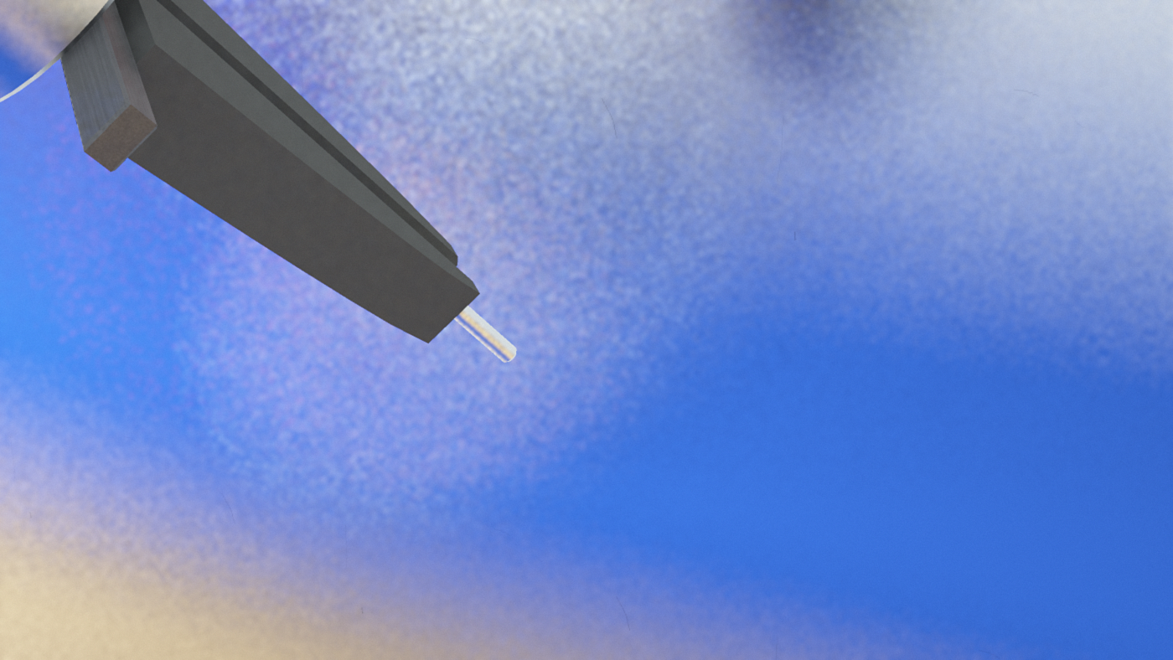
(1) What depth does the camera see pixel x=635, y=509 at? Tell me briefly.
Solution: Depth: 50cm.
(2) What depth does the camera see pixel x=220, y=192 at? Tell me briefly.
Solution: Depth: 29cm.
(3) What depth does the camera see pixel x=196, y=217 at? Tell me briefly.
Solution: Depth: 55cm.
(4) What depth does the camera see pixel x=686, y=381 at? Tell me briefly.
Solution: Depth: 48cm.
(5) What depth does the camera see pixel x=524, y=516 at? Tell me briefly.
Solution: Depth: 52cm.
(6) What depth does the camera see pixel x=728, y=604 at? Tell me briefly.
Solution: Depth: 50cm.
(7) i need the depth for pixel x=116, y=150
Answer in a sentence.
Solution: I'd estimate 25cm.
